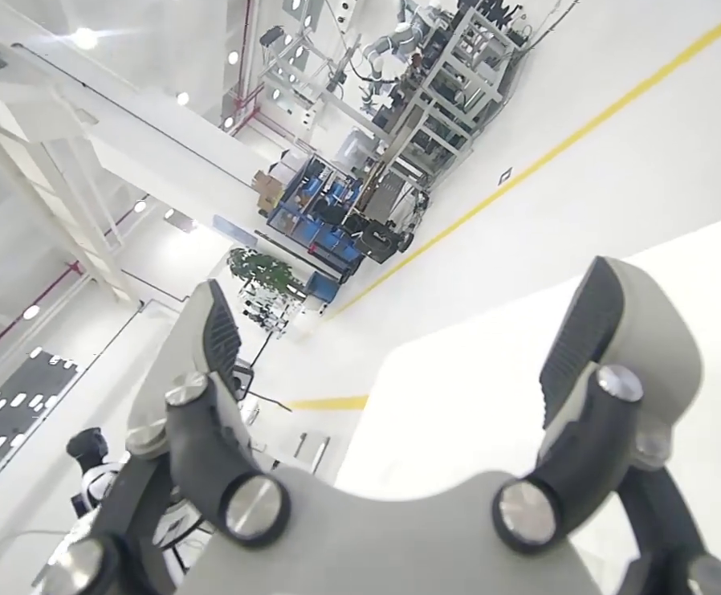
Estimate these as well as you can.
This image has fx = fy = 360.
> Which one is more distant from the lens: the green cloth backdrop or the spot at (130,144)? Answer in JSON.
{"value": null}
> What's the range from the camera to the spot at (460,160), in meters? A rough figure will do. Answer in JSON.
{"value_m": 3.8}
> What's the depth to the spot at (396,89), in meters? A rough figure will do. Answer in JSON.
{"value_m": 3.6}
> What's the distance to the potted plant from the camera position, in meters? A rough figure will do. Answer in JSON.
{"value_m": 6.2}
